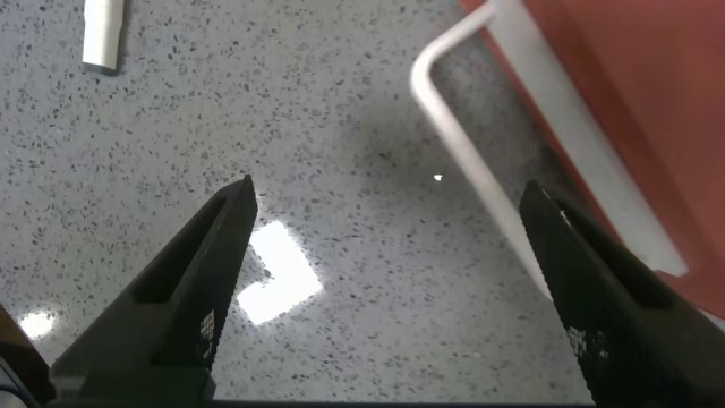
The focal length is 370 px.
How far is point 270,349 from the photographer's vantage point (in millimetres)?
236

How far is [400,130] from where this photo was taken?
0.705 feet

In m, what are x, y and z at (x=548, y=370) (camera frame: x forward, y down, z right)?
(0.230, 0.102, 0.119)

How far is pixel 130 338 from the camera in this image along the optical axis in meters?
0.069

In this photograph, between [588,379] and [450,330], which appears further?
[450,330]

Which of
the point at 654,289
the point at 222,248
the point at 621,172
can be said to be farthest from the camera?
the point at 621,172

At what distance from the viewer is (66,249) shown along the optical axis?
0.761 feet

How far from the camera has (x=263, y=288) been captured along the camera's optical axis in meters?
0.230

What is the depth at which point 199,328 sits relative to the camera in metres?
0.085

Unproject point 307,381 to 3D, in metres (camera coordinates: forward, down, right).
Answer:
(0.238, 0.112, -0.034)

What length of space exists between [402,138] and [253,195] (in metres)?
0.114

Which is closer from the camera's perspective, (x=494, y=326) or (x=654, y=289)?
(x=654, y=289)

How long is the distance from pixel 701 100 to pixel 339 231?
173 mm

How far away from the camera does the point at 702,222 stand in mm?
137

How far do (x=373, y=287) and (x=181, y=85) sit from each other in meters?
0.166

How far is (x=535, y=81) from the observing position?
0.171 meters

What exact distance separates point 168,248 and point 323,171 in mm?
134
